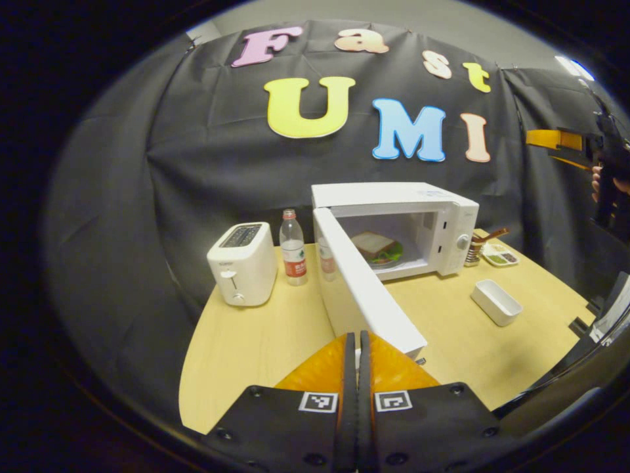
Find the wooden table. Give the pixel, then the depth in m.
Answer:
[242,349], 0.384 m

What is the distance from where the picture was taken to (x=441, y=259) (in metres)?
0.55

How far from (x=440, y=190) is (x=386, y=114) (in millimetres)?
425

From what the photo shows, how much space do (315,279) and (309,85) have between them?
2.671 ft

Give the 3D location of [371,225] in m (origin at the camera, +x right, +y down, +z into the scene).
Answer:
(0.184, -0.041, 0.673)

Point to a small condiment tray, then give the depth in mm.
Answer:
[501, 256], 592 mm

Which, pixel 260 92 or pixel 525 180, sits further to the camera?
pixel 525 180

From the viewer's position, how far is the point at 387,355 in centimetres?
9.7

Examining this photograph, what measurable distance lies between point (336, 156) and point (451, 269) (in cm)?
61.0

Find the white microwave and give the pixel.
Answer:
(392,197)

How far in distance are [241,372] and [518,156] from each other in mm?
1595

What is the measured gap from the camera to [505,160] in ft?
2.36

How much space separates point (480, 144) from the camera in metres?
0.71

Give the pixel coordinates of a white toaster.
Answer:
(242, 263)

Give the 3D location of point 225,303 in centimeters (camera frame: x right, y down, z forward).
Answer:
(-26.3, 21.1, 53.3)

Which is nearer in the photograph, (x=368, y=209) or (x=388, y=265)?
(x=368, y=209)

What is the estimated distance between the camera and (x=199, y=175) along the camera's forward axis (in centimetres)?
69.2

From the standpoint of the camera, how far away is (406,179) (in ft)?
2.65

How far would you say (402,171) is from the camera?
79.0 cm

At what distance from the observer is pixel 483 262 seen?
60.3 cm

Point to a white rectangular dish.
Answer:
[495, 302]

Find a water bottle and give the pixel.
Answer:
(291, 253)

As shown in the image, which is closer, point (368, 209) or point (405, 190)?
point (368, 209)
